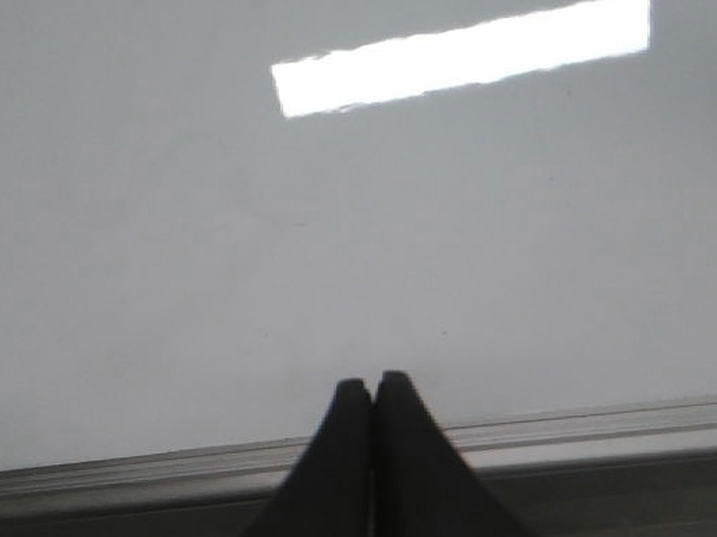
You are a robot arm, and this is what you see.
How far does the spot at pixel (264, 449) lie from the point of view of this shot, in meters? Approx. 0.273 m
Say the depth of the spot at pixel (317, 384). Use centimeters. Approx. 27.6 cm
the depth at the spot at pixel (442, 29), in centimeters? Approx. 29.3 cm
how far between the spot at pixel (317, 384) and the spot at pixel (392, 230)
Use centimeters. Approx. 6.9 cm
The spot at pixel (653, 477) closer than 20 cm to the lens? No
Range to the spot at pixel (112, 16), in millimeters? Approx. 317 mm
